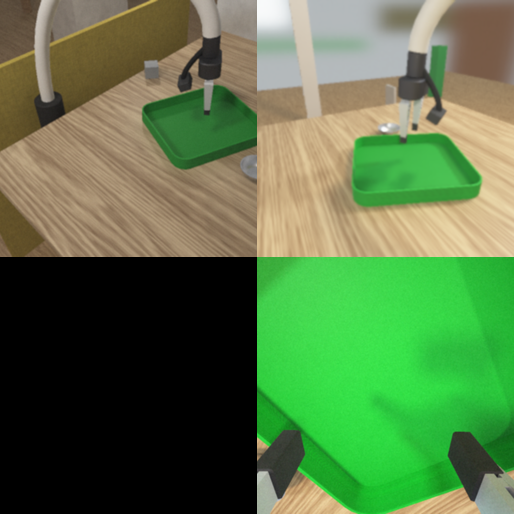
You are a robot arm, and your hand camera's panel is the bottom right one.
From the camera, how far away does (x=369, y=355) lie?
0.142 meters

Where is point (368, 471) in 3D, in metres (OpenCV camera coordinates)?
(-0.023, 0.114, 0.208)

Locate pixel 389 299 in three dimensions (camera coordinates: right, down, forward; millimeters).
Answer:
(3, -67, 124)

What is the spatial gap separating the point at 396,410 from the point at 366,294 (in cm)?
11.1

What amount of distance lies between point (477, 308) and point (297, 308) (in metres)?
0.143

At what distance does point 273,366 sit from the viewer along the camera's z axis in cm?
14.2

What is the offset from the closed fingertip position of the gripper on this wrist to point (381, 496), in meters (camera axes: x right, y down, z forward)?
(-0.001, 0.117, 0.132)

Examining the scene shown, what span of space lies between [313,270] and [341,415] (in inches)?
5.09

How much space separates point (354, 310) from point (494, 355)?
0.128 m

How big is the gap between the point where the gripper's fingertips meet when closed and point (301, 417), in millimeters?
128

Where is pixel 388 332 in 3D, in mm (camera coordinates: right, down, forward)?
(2, -45, 135)

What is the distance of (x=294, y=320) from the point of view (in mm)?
127

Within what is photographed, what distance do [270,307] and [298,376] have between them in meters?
0.061

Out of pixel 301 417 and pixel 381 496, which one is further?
pixel 381 496

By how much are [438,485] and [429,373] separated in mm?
129

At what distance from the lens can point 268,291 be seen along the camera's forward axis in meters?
0.117

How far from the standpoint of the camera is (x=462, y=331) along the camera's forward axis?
0.451 ft

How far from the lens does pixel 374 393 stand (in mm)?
159

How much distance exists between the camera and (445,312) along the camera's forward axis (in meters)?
0.131

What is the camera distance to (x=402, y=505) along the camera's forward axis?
0.185 meters

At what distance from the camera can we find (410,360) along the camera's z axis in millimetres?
146
